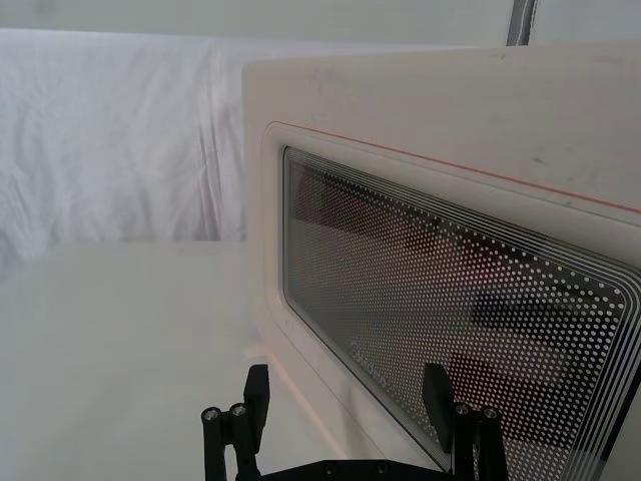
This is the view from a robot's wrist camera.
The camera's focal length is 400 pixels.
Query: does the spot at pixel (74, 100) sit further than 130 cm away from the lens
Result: nope
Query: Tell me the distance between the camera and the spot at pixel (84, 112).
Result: around 61.9 cm
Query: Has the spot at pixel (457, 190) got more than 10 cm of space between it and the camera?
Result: yep
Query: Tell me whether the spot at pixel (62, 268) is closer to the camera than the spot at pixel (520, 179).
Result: nope
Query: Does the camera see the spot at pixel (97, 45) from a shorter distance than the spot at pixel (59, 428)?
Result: nope
